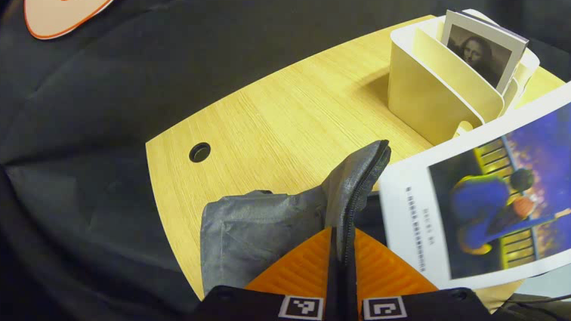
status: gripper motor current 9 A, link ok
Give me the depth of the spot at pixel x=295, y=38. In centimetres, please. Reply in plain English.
Relative to the camera, the spot at pixel x=295, y=38 sits at a depth of 55 centimeters.
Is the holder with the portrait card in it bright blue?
No, the holder with the portrait card is cream.
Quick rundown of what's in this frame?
A wrist-view shot of a gripper with orange fingers at a dark grey fabric item, with a cream holder and a printed picture sheet nearby.
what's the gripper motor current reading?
The gripper motor current is 9 A.
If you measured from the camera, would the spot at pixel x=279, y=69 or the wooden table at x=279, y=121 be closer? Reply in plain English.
Between the spot at pixel x=279, y=69 and the wooden table at x=279, y=121, the lens is nearest to the wooden table at x=279, y=121.
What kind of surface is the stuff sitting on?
It's on a light wood-grain tabletop with dark fabric around it.
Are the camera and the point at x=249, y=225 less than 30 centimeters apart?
No
